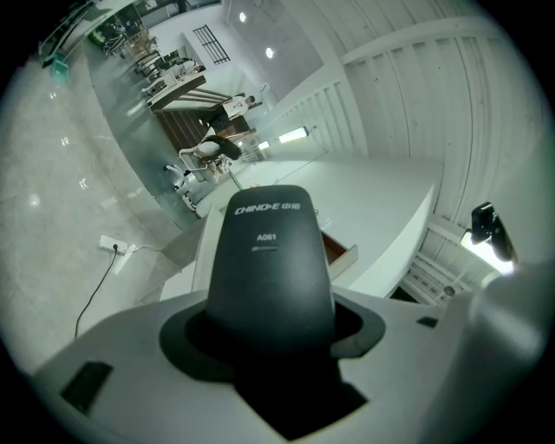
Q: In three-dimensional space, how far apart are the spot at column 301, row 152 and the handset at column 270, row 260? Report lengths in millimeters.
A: 3538 mm
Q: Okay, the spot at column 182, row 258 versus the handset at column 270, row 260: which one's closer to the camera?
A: The handset at column 270, row 260
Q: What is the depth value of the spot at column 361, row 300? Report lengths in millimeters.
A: 69 mm
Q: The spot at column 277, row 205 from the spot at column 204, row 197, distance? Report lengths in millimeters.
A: 1813 mm
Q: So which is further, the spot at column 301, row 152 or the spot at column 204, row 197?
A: The spot at column 301, row 152
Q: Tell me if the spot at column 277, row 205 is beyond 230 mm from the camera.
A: No
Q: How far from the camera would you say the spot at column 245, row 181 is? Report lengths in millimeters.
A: 3323 mm
